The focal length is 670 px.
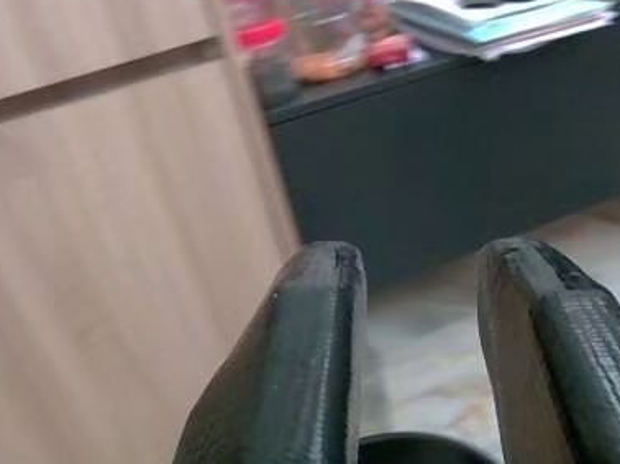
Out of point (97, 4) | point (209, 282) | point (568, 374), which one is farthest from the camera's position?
point (209, 282)

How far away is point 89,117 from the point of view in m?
0.693

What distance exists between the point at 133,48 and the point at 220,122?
11.5 cm

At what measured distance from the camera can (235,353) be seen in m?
0.074

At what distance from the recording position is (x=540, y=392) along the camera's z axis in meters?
0.068

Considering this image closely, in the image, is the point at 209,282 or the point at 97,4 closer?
the point at 97,4

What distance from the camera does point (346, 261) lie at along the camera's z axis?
8.5 centimetres

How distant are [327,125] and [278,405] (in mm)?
887

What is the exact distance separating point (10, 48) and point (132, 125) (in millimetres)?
128

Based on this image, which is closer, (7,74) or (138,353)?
(7,74)

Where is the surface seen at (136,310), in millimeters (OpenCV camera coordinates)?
(-198, 91, 803)

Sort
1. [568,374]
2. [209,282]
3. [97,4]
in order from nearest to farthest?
[568,374] → [97,4] → [209,282]

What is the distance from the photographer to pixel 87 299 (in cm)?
78.1

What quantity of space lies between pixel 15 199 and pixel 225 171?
0.695 ft

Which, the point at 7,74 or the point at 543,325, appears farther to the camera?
the point at 7,74

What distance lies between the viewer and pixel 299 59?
3.265ft

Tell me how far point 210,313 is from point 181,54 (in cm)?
31.1

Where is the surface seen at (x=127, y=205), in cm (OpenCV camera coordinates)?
(-19.5, -2.9, 74.5)

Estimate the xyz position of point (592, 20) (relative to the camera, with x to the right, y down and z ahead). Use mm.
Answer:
(413, -309, 935)

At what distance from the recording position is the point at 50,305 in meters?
0.772

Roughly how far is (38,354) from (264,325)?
0.793 metres

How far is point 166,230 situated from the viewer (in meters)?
0.768

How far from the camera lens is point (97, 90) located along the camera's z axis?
0.685 metres
